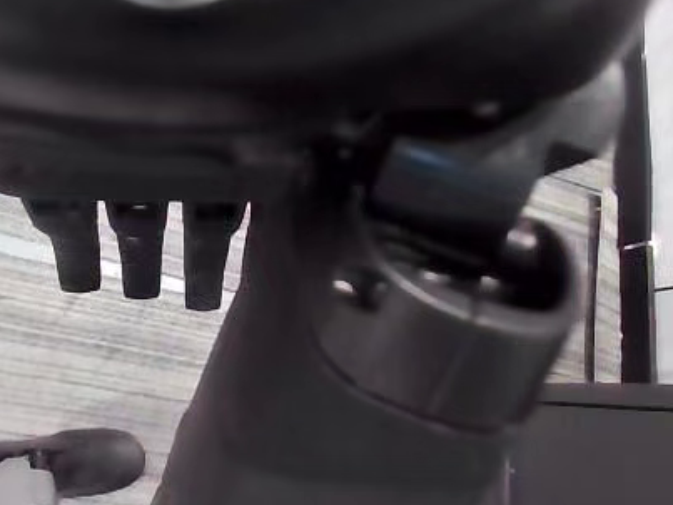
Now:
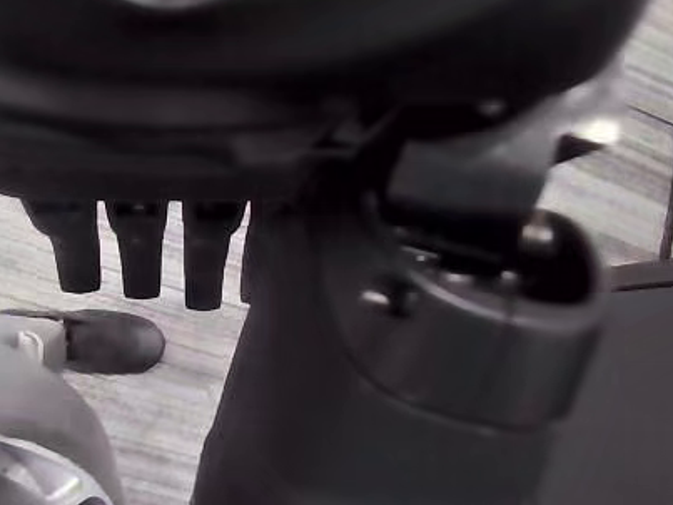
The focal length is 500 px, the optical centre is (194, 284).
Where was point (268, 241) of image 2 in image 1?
on the gripper
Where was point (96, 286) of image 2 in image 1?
on the gripper
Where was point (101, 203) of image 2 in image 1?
on the gripper
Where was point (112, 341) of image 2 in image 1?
on the gripper
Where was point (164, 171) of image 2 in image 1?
on the gripper
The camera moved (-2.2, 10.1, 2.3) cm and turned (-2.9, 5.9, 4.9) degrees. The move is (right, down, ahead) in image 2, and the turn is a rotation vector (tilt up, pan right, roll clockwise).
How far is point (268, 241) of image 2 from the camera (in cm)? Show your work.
Same point in image 1: it moves with the camera, so can't triangulate
Estimated depth ≈ 13.8 cm
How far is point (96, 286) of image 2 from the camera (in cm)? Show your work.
Same point in image 1: it moves with the camera, so can't triangulate
Estimated depth ≈ 6.6 cm
